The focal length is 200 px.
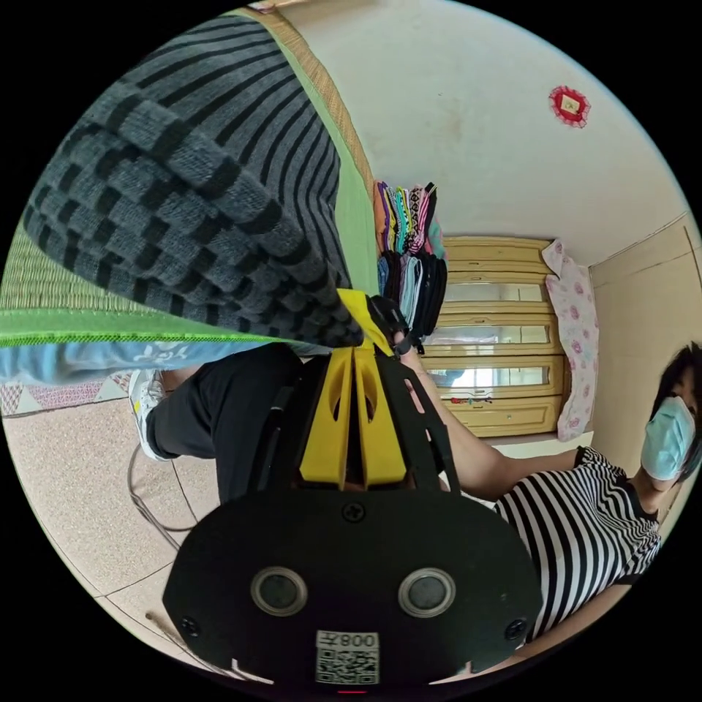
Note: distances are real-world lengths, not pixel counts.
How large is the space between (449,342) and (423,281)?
0.947 m

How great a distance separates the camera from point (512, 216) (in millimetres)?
1076

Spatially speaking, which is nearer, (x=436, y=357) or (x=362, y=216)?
(x=362, y=216)

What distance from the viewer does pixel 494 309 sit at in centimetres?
147.0

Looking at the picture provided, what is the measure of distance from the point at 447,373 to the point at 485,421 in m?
0.570

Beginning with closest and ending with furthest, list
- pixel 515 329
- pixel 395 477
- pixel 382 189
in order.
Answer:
pixel 395 477 → pixel 382 189 → pixel 515 329

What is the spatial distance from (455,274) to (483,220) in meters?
0.529

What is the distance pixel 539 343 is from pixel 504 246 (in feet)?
2.922

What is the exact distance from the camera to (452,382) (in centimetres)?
169.6

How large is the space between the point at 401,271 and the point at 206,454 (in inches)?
38.52

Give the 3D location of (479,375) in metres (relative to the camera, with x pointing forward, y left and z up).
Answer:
(1.589, -1.071, -0.150)

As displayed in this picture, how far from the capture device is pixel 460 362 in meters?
1.648

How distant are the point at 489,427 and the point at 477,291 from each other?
120.0 cm

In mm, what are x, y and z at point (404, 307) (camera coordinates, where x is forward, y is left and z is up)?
(944, -233, 241)

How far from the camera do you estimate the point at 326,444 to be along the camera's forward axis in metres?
0.071

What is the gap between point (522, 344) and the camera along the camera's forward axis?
4.620ft

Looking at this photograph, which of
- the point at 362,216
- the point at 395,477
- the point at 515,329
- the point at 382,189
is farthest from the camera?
the point at 515,329

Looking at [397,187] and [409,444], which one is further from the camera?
[397,187]

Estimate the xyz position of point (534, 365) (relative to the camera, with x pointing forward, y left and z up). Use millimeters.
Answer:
(1374, -1544, -61)

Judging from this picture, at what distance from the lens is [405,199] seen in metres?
0.909

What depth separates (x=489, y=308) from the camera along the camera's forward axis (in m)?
1.488

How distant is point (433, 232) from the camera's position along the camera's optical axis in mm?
1153

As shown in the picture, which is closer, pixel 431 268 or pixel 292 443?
pixel 292 443
